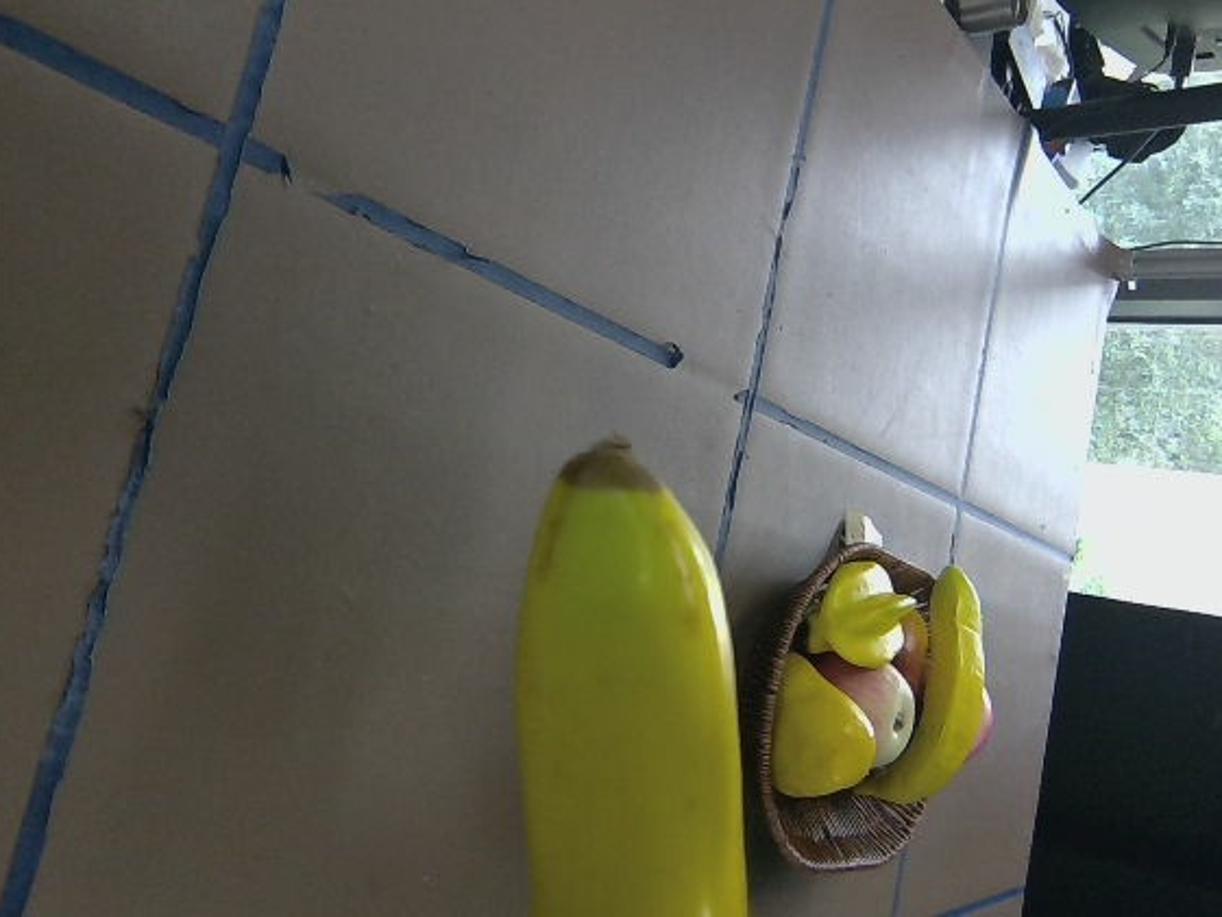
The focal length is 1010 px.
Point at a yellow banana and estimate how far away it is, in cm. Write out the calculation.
Pixel: (957, 698)
Edge pixels: (902, 801), (978, 602)
Size in the image = √((978 - 902)² + (801 - 602)²) = 213 px
Real size ≈ 16.2 cm
Distance from the camera = focal length × real size / size in the image = 1010 × 16.2 / 213 = 76.8 cm
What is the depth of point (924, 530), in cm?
90.7
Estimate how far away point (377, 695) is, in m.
0.457
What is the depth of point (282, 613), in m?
0.417
